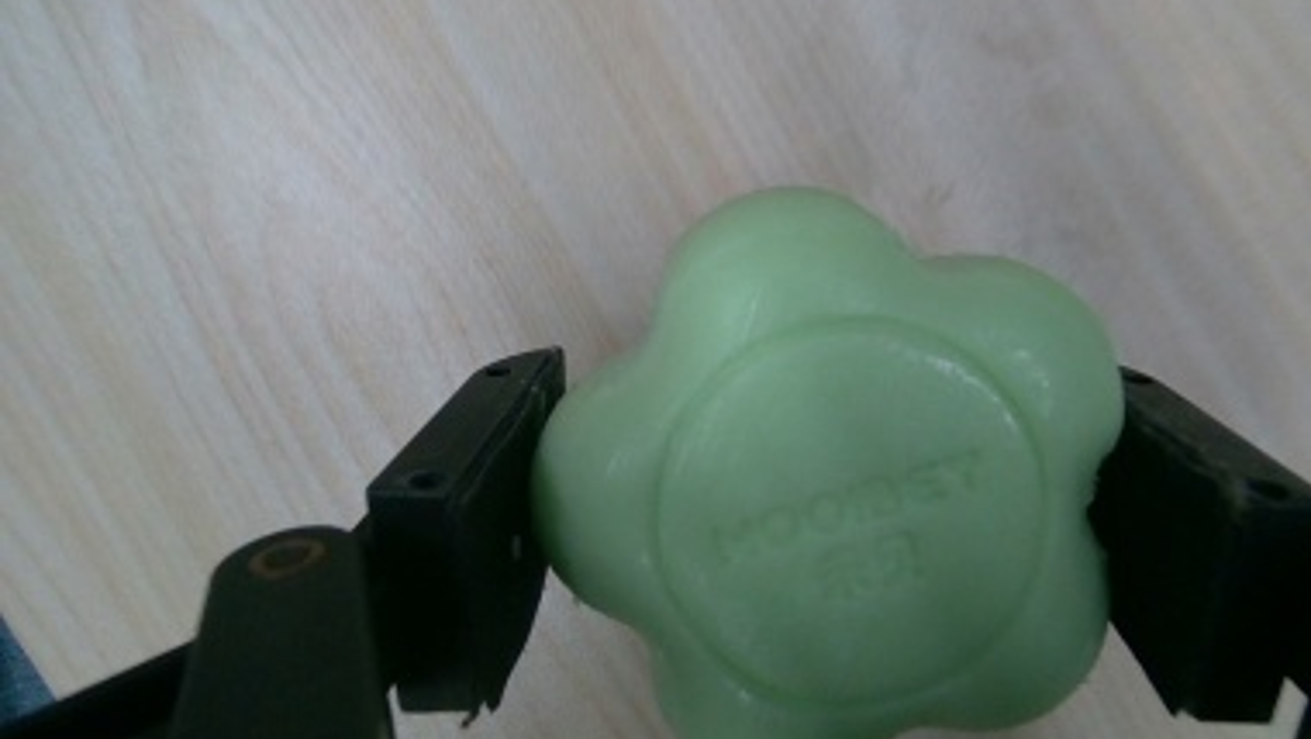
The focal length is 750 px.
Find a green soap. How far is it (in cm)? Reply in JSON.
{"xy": [829, 488], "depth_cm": 6.9}
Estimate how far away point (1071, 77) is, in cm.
12.2
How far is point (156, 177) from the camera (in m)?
0.117
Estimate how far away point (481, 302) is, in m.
0.120
